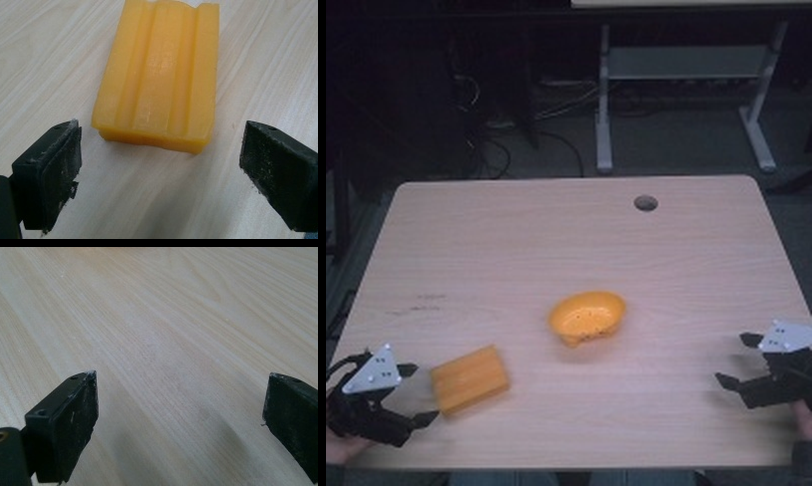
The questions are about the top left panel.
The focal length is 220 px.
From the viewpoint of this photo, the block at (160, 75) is 14cm away.
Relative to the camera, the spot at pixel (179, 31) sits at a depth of 15cm.
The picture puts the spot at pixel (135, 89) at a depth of 13cm.
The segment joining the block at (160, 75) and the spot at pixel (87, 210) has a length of 10cm.
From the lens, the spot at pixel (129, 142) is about 15cm away.
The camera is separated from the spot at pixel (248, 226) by 13cm.
